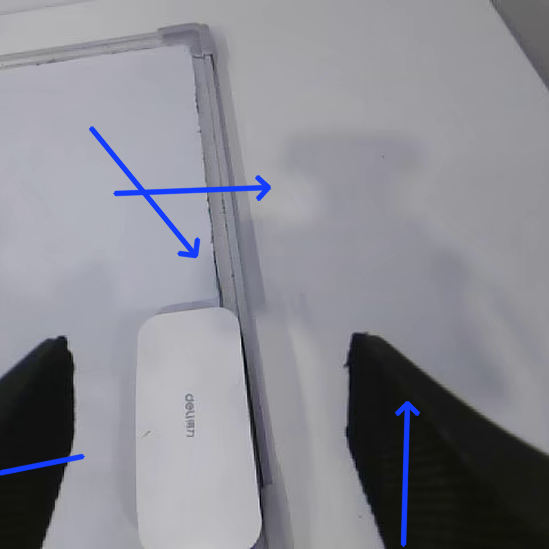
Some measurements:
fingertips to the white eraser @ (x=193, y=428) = 179 millimeters
